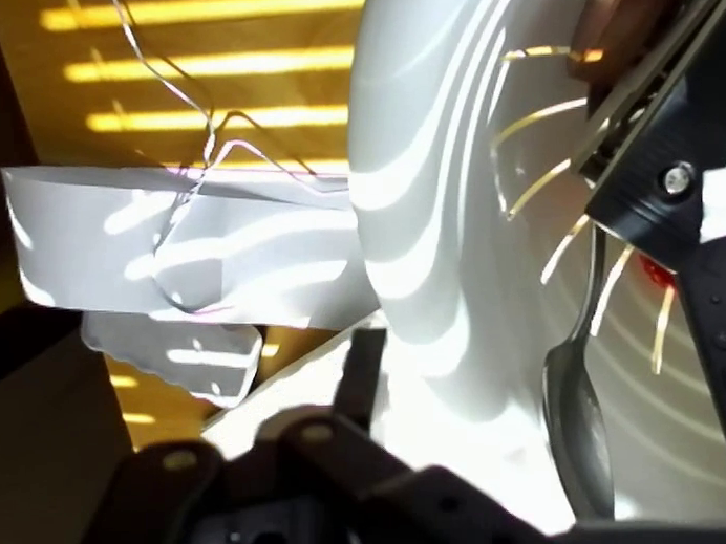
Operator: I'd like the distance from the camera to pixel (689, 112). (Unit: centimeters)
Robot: 21.4 cm or so.
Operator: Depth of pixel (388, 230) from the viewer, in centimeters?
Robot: Pixel (388, 230) sits about 22.0 cm away.
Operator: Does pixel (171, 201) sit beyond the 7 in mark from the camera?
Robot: yes
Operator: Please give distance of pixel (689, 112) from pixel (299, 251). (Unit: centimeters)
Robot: Looks like 24.4 cm.
